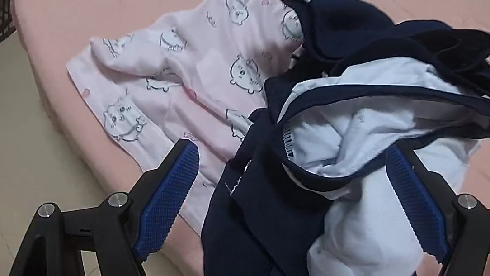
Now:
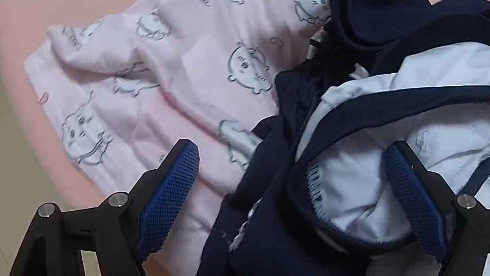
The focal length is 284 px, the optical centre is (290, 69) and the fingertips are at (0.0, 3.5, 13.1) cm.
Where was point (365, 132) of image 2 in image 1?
[317, 110]
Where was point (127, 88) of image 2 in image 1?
[158, 86]
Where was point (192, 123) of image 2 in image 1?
[206, 111]
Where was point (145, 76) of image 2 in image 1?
[170, 78]
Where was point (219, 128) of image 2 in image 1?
[226, 113]
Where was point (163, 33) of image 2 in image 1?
[181, 46]
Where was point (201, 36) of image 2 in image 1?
[209, 49]
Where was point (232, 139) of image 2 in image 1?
[234, 121]
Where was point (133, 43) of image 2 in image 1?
[163, 54]
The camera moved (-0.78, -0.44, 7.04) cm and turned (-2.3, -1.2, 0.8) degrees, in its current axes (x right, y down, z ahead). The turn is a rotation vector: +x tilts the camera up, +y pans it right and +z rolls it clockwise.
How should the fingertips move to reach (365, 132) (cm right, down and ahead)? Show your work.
Same point in image 1: (317, 110)
Lens distortion: small
Corrected for the turn = (317, 110) rotated by (2.3, 1.2, -0.8) degrees = (323, 98)
Parallax in x = 323 - 365 = -42 px
Pixels from centre = 323 - 290 = 33 px
Depth = (focal length * move right - pixels from centre * move ahead) / parallax = (284 * (-0.78) - 33 * 7.04) / (-42) = (-221.52 - 232.32) / (-42) = -453.84 / (-42) = 10.8 cm
Right of the camera ~ 3.0 cm
Down from the camera ~ 2.5 cm
From the fingertips = (right, down, depth) - fingertips = (3.0, 2.5, 10.8) - (0.0, 3.5, 13.1) = (3.0, -1.0, -2.3) cm
Would the fingertips close on that exact spot? maybe
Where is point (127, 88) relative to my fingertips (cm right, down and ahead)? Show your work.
Same point in image 1: (158, 86)
Lens distortion: too large to triangulate
Estimated depth ~ 14.7 cm
Right of the camera ~ -9.6 cm
Down from the camera ~ 1.1 cm
From the fingertips = (right, down, depth) - fingertips = (-9.6, 1.1, 14.7) - (0.0, 3.5, 13.1) = (-9.6, -2.4, 1.6) cm
Would the fingertips close on that exact spot? no
